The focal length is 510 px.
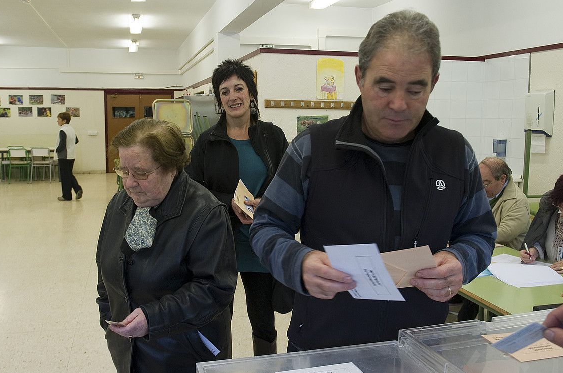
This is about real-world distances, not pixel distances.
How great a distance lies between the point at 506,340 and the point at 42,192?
40.1 ft

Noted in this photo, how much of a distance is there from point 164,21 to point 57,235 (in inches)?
225

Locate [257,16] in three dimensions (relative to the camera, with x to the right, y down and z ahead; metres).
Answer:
(-0.33, -2.34, 6.98)

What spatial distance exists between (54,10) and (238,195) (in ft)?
29.4

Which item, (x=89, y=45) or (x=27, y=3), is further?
(x=89, y=45)

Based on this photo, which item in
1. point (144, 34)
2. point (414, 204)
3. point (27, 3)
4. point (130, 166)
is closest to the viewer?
point (414, 204)

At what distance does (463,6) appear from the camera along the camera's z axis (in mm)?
7325

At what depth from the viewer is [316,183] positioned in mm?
1444

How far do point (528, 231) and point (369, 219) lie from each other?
283cm

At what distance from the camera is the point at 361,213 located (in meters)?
1.40

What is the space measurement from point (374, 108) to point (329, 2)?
24.3 ft

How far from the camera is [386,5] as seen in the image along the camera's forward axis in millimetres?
9692

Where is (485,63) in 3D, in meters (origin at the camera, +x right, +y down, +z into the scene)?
(2.58, -1.56, 6.38)

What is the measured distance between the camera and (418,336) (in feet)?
4.70

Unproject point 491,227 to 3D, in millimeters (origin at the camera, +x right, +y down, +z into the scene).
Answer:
(638, 123, 1529)

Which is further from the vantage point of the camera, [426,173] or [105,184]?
[105,184]

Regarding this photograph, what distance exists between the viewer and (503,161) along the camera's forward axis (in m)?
4.03

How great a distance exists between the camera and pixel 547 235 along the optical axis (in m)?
3.50

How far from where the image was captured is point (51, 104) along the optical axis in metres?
15.4

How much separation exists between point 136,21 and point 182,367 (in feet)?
32.7

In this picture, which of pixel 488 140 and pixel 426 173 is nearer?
pixel 426 173

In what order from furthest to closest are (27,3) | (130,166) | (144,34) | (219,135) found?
(144,34) → (27,3) → (219,135) → (130,166)

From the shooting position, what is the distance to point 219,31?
8253 millimetres
